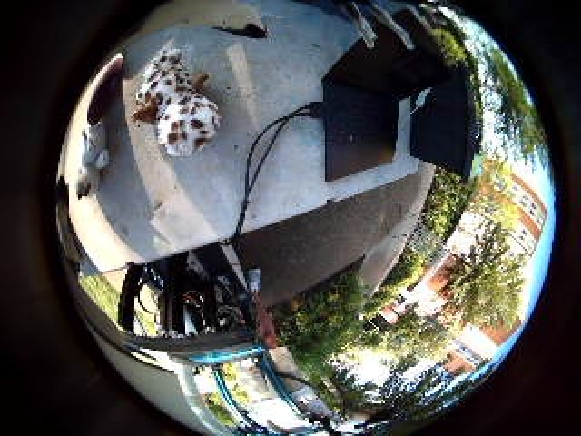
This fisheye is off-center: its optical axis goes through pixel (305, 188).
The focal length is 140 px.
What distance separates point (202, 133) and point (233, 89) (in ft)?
0.367

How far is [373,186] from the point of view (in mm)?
488

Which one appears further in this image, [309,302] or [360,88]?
[309,302]

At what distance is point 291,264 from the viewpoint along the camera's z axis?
1180 mm

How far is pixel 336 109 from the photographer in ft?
0.866

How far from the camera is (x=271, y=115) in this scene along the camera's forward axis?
22.0cm

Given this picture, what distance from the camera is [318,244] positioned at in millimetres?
1240

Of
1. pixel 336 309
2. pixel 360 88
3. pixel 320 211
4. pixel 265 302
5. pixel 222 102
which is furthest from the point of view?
pixel 336 309

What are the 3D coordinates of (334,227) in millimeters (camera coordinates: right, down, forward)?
(301, 251, 1259)

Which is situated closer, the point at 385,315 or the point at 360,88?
the point at 360,88

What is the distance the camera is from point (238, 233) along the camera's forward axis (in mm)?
285

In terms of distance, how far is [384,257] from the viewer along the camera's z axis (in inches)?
102.05

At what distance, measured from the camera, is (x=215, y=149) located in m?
0.200

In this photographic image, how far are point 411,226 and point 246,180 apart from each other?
12.932ft

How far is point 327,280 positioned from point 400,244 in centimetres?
253.1

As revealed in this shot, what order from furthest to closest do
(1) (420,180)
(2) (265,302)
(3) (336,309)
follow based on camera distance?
(1) (420,180), (3) (336,309), (2) (265,302)

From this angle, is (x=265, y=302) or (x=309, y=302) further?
(x=309, y=302)

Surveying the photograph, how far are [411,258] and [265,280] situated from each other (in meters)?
4.781

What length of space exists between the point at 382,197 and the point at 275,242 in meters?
1.302

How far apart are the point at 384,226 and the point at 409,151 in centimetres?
160.9

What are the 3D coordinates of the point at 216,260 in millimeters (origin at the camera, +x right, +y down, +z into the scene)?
(-349, 239, 469)

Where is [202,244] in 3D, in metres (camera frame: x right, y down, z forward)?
(-0.229, 0.097, 0.257)

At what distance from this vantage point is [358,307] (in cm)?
144.8
